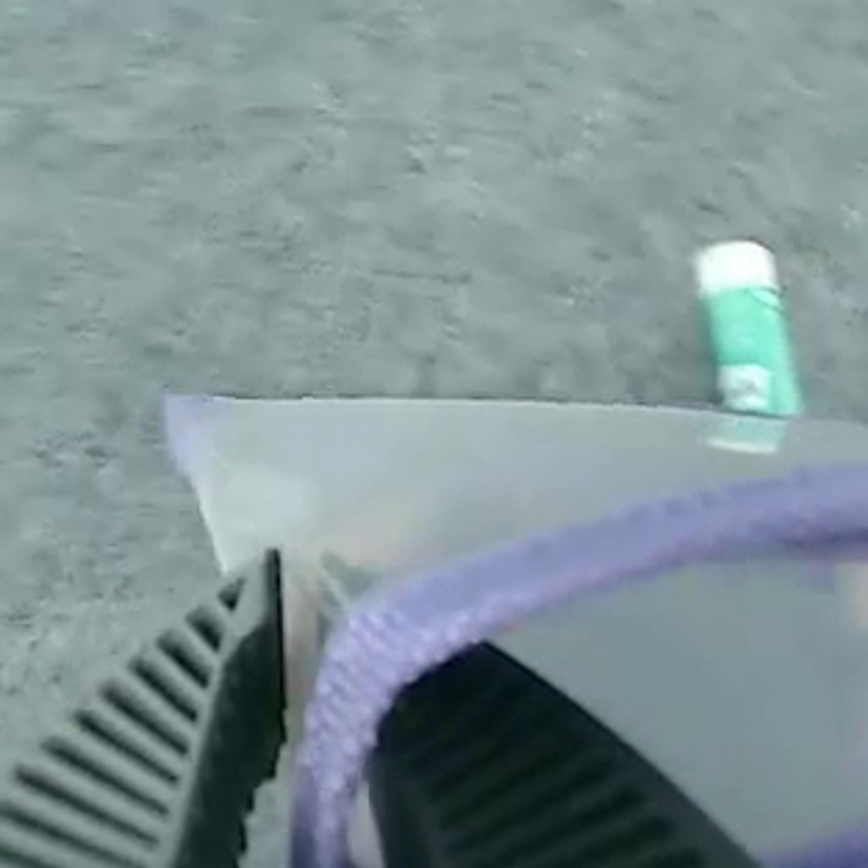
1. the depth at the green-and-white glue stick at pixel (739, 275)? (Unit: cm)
33.3 cm, roughly.
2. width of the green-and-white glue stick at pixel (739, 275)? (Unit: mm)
Looks like 20 mm.
